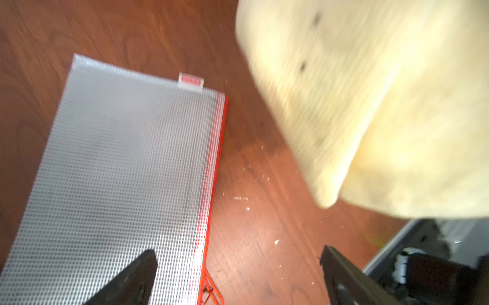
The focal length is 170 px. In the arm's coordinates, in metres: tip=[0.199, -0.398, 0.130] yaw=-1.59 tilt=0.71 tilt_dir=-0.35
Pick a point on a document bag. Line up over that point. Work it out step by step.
Document bag: at (127, 171)
Spot straight below the gripper: (216, 218)
Gap right in the picture ≈ -0.098 m
Gap up in the picture ≈ 0.050 m
Picture right, in the arm's axes = (cos(yaw), sin(yaw)) = (cos(-1.59), sin(-1.59)) = (-0.019, -1.000)
Picture up, in the arm's axes = (-sin(yaw), cos(yaw)) = (1.000, -0.019)
Move = gap right · picture right + gap up · picture up = -0.098 · (-0.019, -1.000) + 0.050 · (1.000, -0.019) = (0.052, 0.097) m
Goal = tip + move = (0.199, -0.398) + (0.052, 0.097) = (0.251, -0.301) m
Distance to move = √(0.052² + 0.097²) = 0.110 m
Lined up before the move (within 0.02 m)? 0.110 ≥ 0.02, so no
